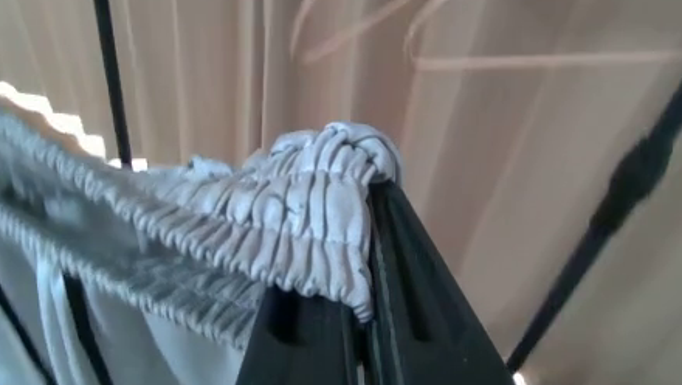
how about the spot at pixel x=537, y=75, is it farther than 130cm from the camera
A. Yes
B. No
B. No
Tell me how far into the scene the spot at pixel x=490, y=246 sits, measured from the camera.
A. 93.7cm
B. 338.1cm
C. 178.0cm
A. 93.7cm
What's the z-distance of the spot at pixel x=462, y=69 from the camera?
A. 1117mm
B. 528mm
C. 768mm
C. 768mm
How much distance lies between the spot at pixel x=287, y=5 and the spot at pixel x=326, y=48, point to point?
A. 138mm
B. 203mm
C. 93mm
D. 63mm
C. 93mm
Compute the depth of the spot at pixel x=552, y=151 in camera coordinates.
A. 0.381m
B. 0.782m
B. 0.782m
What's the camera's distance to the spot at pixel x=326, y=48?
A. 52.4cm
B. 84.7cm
B. 84.7cm
